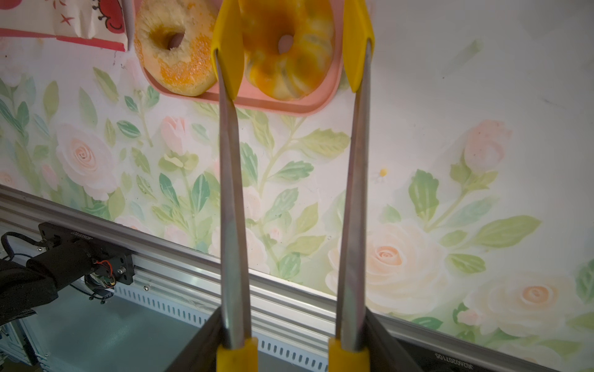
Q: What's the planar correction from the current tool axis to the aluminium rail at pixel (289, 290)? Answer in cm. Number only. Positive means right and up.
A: -0.5, -16.2
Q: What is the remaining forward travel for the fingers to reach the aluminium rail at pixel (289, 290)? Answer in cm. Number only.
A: 14.9
